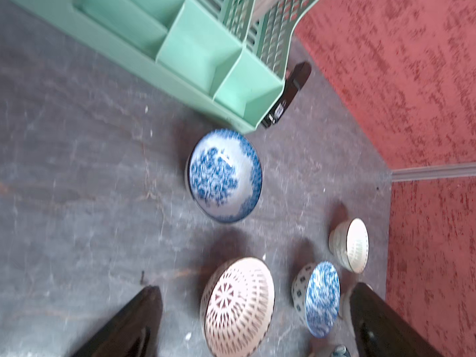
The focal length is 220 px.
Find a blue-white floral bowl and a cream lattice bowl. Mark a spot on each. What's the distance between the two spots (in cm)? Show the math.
Blue-white floral bowl: pixel (222, 172), depth ≈ 34.0 cm
Cream lattice bowl: pixel (238, 297), depth ≈ 33.1 cm
Gap in the image plane ≈ 17.5 cm
Depth gap = 34.0 − 33.1 = 0.9 cm
Straight-line distance = √(gap in the image plane² + depth gap²) = √(17.5² + 0.9²) = 17.5 cm
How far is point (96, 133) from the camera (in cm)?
24.6
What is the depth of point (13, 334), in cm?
19.1
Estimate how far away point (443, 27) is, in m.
0.462
